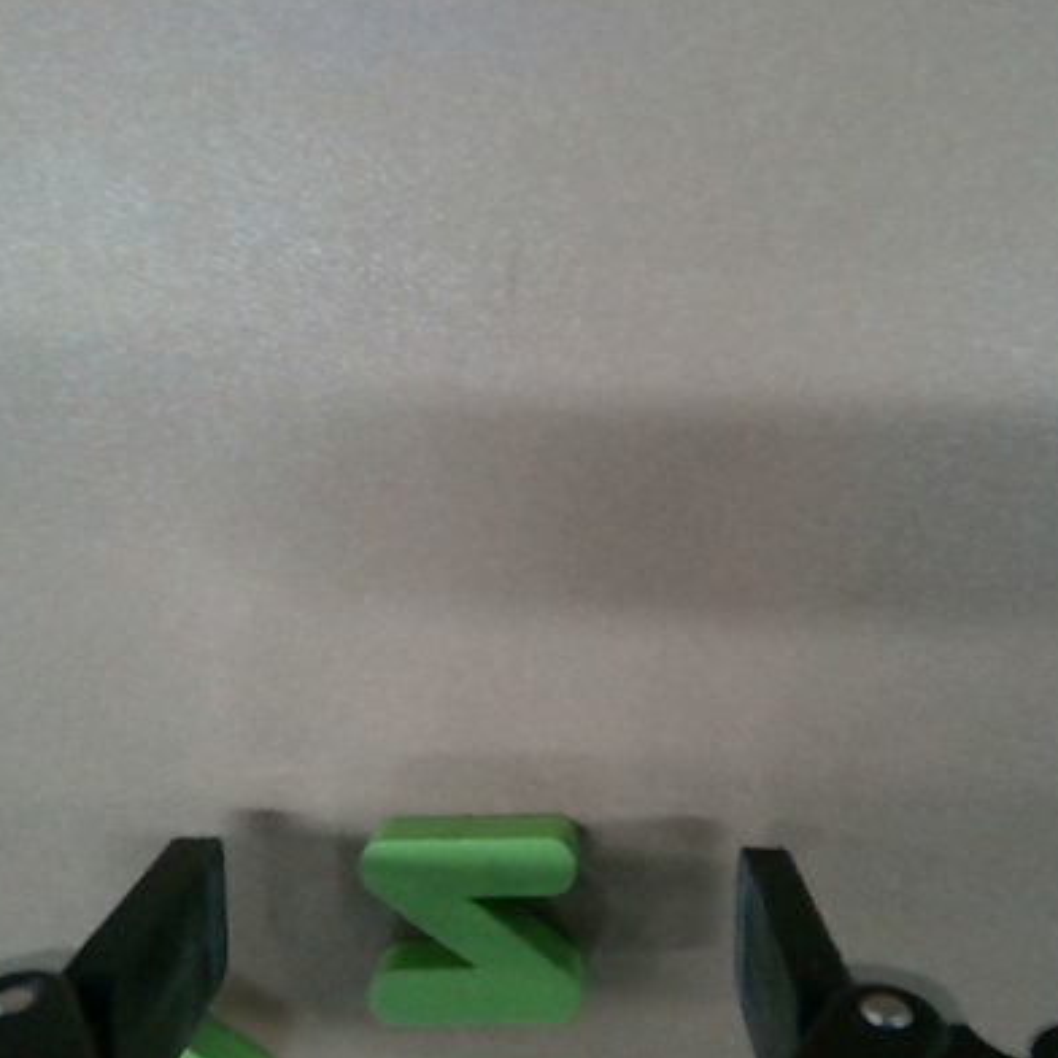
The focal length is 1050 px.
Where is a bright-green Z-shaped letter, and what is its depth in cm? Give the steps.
Position in the image: (462, 875)
Edge pixels: (469, 819), (475, 1022)
Size in the image = sqrt((475 - 469)^2 + (1022 - 819)^2) = 203 px
Actual size ≈ 3.1 cm
Depth = focal length * actual size / size in the image = 1050 * 3.1 / 203 = 16.0 cm
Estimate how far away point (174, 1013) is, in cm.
13.4
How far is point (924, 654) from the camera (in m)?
0.154
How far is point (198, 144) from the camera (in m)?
0.148
